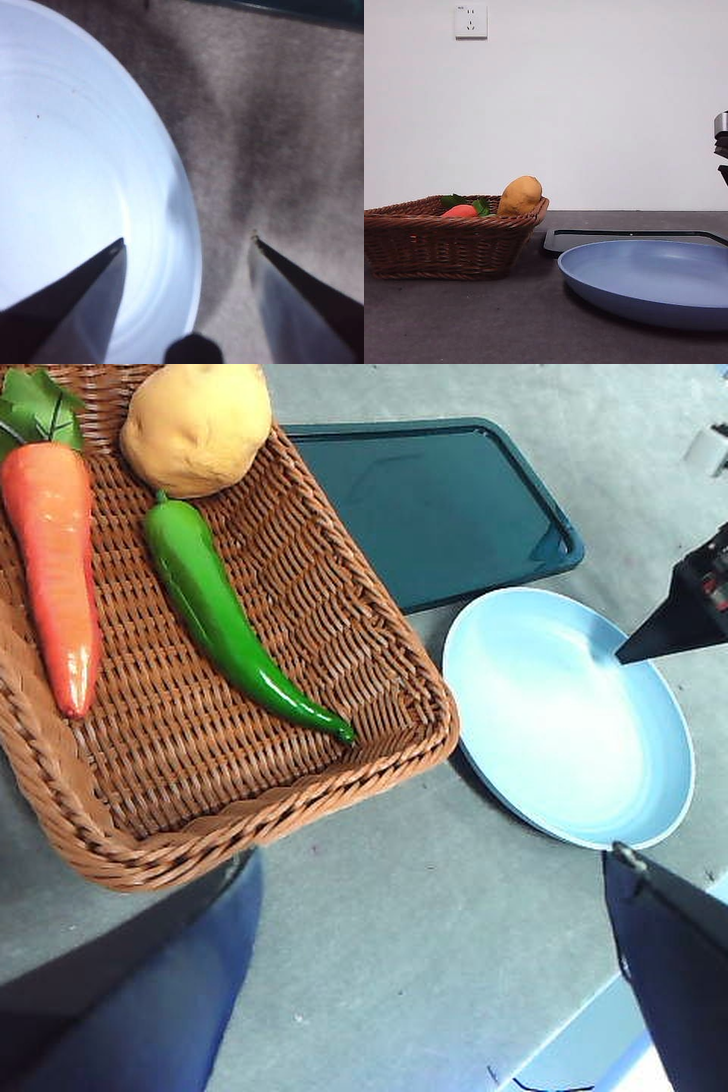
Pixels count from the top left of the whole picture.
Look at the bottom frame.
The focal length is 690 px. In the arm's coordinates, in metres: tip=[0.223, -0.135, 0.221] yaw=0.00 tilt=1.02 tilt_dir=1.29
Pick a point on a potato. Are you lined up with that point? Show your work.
Potato: pixel (198, 426)
Spot straight below the gripper: (234, 1054)
Offset right in the image: about -0.078 m
Offset up in the image: about 0.277 m
Image right, in the arm's axes = (cos(yaw), sin(yaw)) = (cos(0.00), sin(0.00)) = (1.000, 0.000)
Image up, in the arm's axes = (-sin(yaw), cos(yaw)) = (0.000, 1.000)
Move = offset right * image right + offset up * image up = -0.078 * (1.000, 0.000) + 0.277 * (0.000, 1.000) = (-0.078, 0.277) m
New position = tip + move = (0.223, -0.135) + (-0.078, 0.277) = (0.145, 0.142) m
Length of the move = sqrt((-0.078)^2 + 0.277^2) = 0.288 m
Lined up (within 0.02 m)? 0.288 >= 0.02, so no
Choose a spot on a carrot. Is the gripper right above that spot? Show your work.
Carrot: pixel (56, 554)
Spot straight below the gripper: (234, 1054)
Offset right in the image: about -0.121 m
Offset up in the image: about 0.194 m
Image right, in the arm's axes = (cos(yaw), sin(yaw)) = (cos(0.00), sin(0.00)) = (1.000, 0.000)
Image up, in the arm's axes = (-sin(yaw), cos(yaw)) = (0.000, 1.000)
Move = offset right * image right + offset up * image up = -0.121 * (1.000, 0.000) + 0.194 * (0.000, 1.000) = (-0.121, 0.194) m
New position = tip + move = (0.223, -0.135) + (-0.121, 0.194) = (0.102, 0.059) m
Length of the move = sqrt((-0.121)^2 + 0.194^2) = 0.229 m
Lined up (within 0.02 m)? 0.229 >= 0.02, so no
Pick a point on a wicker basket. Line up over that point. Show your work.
Wicker basket: pixel (395, 689)
Spot straight below the gripper: (234, 1054)
Offset right in the image: about 0.048 m
Offset up in the image: about 0.172 m
Image right, in the arm's axes = (cos(yaw), sin(yaw)) = (cos(0.00), sin(0.00)) = (1.000, 0.000)
Image up, in the arm's axes = (-sin(yaw), cos(yaw)) = (0.000, 1.000)
Move = offset right * image right + offset up * image up = 0.048 * (1.000, 0.000) + 0.172 * (0.000, 1.000) = (0.048, 0.172) m
New position = tip + move = (0.223, -0.135) + (0.048, 0.172) = (0.271, 0.037) m
Length of the move = sqrt(0.048^2 + 0.172^2) = 0.179 m
Lined up already (within 0.02 m)? 0.179 >= 0.02, so no
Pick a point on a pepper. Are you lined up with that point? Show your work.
Pepper: pixel (222, 619)
Spot straight below the gripper: (234, 1054)
Offset right in the image: about -0.045 m
Offset up in the image: about 0.191 m
Image right, in the arm's axes = (cos(yaw), sin(yaw)) = (cos(0.00), sin(0.00)) = (1.000, 0.000)
Image up, in the arm's axes = (-sin(yaw), cos(yaw)) = (0.000, 1.000)
Move = offset right * image right + offset up * image up = -0.045 * (1.000, 0.000) + 0.191 * (0.000, 1.000) = (-0.045, 0.191) m
New position = tip + move = (0.223, -0.135) + (-0.045, 0.191) = (0.178, 0.056) m
Length of the move = sqrt((-0.045)^2 + 0.191^2) = 0.196 m
Lined up (within 0.02 m)? 0.196 >= 0.02, so no
